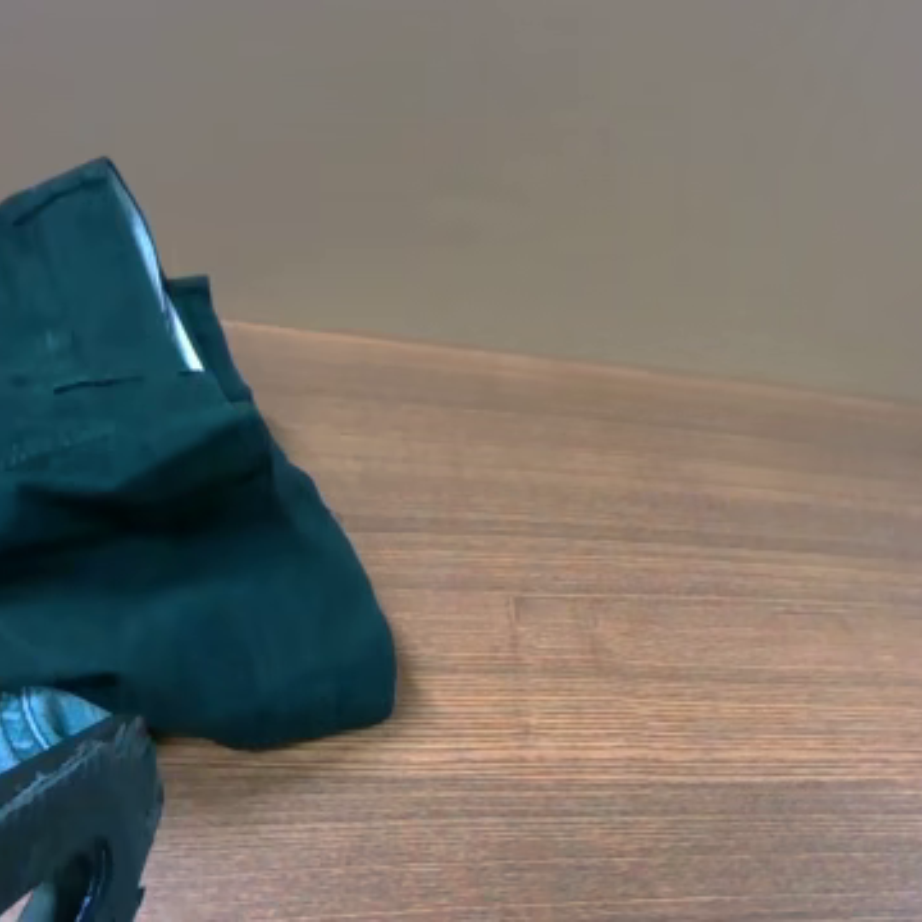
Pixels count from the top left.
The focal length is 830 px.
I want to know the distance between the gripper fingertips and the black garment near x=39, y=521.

220 mm.

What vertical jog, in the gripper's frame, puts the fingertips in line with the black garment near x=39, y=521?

Down by 52 mm.

